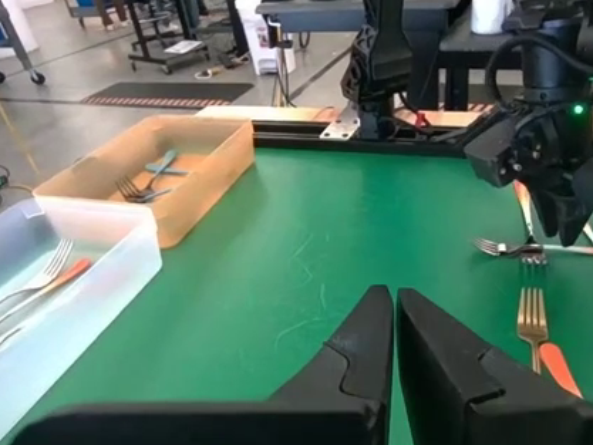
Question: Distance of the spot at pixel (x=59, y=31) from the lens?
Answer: Roughly 603.9 cm

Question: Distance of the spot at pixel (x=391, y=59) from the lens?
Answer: Roughly 61.2 cm

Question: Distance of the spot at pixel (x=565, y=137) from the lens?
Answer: Roughly 36.0 cm

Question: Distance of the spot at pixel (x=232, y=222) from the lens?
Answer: Roughly 58.6 cm

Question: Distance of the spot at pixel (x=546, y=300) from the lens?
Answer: Roughly 39.0 cm

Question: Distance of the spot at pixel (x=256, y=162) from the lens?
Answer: Roughly 71.3 cm

